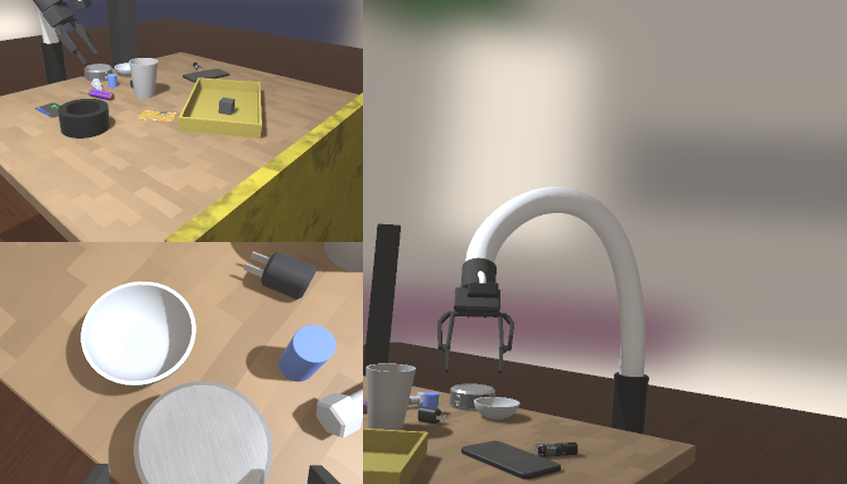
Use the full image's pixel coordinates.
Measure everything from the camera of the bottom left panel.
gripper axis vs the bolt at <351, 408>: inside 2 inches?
No
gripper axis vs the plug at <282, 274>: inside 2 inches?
No
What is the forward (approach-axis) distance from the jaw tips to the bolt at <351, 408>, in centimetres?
5.2 centimetres
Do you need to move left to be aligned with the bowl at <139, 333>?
Yes
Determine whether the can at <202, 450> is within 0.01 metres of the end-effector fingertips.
No
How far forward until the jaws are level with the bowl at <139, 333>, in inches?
4.4 inches
